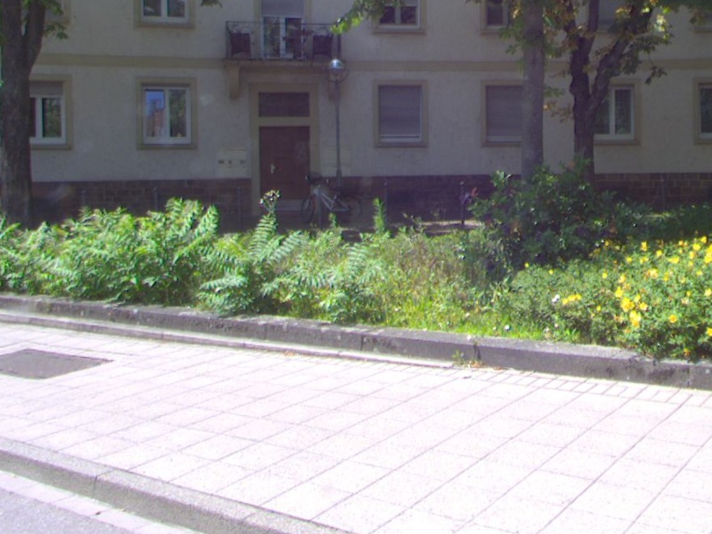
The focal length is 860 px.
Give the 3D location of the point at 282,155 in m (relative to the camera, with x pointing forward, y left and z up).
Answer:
(23.81, 1.94, 2.94)

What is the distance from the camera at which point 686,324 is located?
5.20 m

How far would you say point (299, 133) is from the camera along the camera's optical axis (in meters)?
23.8

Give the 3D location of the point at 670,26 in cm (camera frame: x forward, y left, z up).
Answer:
(1928, -740, 541)

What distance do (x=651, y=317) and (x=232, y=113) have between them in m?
19.1

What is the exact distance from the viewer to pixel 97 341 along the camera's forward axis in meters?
8.03

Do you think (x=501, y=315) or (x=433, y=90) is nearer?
(x=501, y=315)

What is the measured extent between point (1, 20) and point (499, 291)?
60.8 ft

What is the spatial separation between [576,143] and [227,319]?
48.1 feet

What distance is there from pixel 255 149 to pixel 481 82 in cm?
645

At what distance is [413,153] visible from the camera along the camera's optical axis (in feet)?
78.2

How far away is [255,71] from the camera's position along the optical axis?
23.2m

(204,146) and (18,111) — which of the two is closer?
(18,111)

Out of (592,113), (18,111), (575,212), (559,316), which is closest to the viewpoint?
(559,316)

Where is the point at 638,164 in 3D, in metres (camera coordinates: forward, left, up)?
(23.44, -7.96, 2.74)

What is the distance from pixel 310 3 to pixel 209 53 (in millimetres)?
2968

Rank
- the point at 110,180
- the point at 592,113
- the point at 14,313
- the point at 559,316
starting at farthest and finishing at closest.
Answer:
the point at 110,180, the point at 592,113, the point at 14,313, the point at 559,316

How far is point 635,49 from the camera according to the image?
1875cm

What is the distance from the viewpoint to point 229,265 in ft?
26.0

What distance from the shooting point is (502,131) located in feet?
78.4

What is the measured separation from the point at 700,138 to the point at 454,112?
7.00m

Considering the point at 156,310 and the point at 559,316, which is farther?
the point at 156,310

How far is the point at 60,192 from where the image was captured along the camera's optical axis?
22.5m
